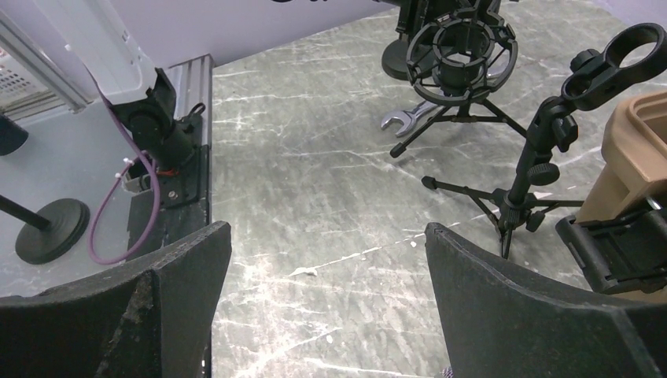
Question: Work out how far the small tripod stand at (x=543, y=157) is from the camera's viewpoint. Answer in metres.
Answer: Roughly 0.257 m from the viewpoint.

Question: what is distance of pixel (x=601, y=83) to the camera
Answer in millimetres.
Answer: About 209 mm from the camera.

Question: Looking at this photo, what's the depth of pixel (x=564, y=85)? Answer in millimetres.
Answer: I'd say 228 mm.

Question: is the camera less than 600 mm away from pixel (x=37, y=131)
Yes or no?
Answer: no

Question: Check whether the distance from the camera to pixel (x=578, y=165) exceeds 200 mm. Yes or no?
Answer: yes

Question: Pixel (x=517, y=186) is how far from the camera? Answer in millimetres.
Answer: Somewhere near 309 mm.

